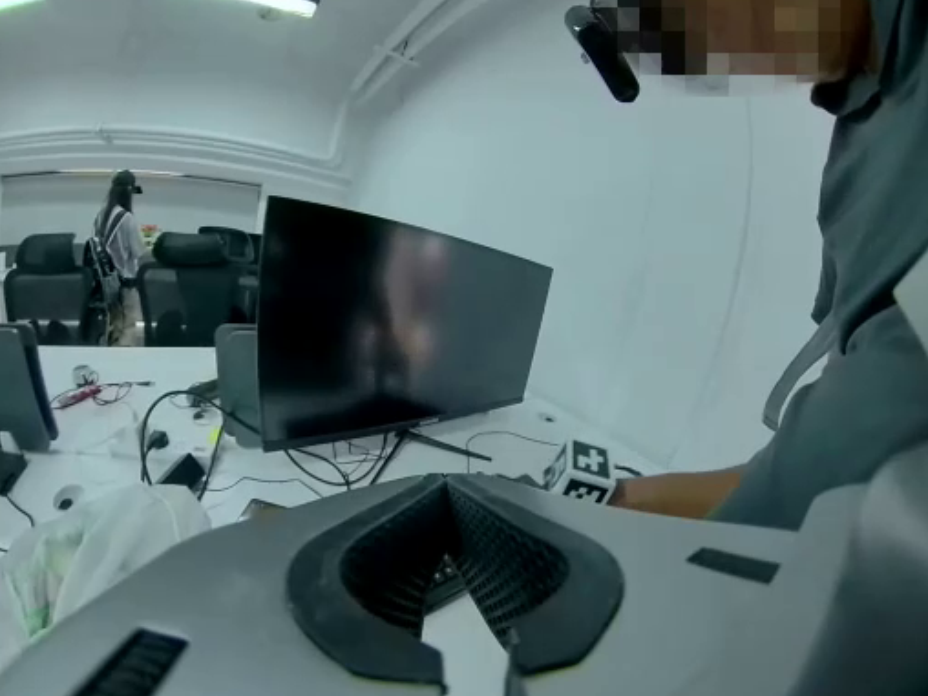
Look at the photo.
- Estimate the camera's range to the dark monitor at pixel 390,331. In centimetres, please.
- 44.2 centimetres
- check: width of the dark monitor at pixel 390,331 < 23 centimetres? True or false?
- false
